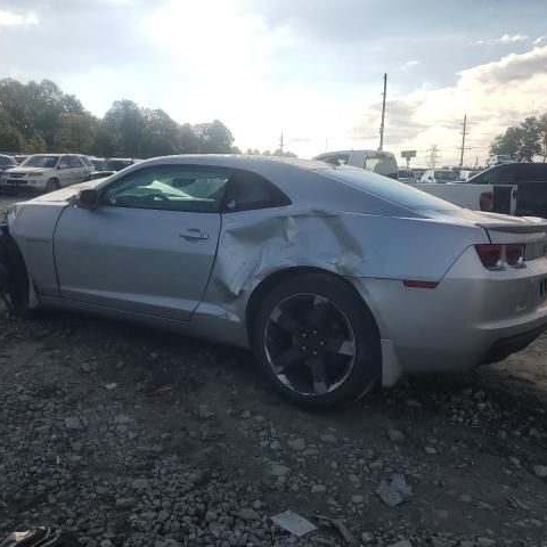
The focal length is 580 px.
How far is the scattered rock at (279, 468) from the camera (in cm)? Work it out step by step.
Edges: (269, 464), (288, 473)
True span ≈ 9.8 cm
Apparent span = √((288 − 269)² + (473 − 464)²) = 21 px
Depth = focal length × true span ÷ apparent span = 580 × 9.8 ÷ 21 = 270.7 cm
